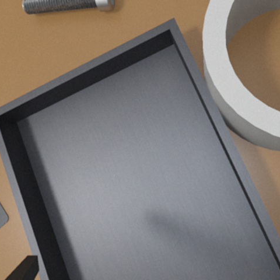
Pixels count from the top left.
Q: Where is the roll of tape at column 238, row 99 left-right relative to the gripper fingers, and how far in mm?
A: 26 mm to the right.
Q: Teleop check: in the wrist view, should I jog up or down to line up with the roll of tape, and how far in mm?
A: 59 mm up.
